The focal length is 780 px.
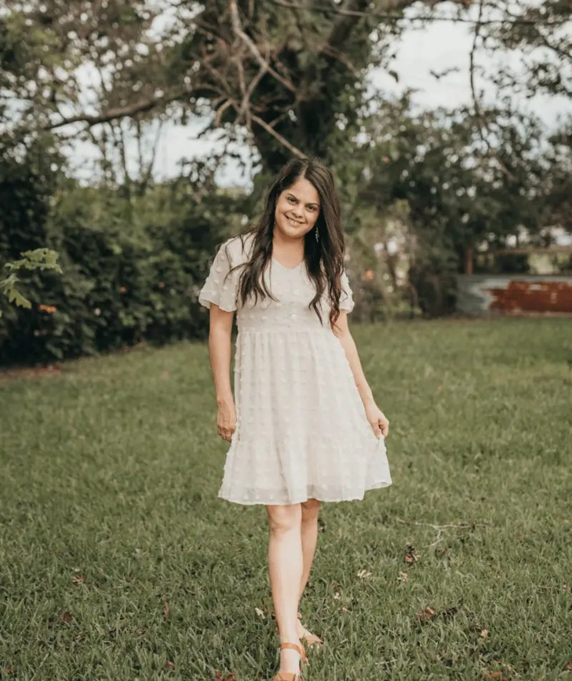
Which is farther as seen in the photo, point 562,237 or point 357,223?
point 562,237

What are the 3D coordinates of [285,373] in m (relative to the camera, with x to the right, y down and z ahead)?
(0.00, 0.11, 2.60)

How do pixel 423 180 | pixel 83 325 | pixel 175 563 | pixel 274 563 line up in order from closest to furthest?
pixel 274 563 → pixel 175 563 → pixel 83 325 → pixel 423 180

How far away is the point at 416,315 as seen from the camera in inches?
611

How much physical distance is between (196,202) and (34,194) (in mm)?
2998

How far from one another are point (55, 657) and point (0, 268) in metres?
5.97

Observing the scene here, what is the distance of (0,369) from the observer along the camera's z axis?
919 cm

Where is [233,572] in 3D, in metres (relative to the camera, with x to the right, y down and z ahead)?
(-0.23, 1.01, 3.40)

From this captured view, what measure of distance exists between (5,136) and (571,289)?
454 inches

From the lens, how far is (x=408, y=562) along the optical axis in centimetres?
344

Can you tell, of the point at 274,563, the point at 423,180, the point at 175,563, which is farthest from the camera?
the point at 423,180

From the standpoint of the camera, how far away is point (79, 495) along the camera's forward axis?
14.7 ft

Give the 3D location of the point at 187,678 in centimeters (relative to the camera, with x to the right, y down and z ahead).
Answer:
(-32, 110, 255)

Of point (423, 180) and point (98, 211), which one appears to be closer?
point (98, 211)

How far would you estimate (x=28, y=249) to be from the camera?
8742 mm

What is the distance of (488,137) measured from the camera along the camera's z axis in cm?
601

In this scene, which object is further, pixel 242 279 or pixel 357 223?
pixel 357 223

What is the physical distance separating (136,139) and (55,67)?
13073mm

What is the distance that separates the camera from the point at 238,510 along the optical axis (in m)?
4.19

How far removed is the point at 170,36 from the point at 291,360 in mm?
8101

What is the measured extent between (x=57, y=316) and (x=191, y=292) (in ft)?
8.81

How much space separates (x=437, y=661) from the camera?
261 cm

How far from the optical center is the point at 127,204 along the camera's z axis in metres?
10.6
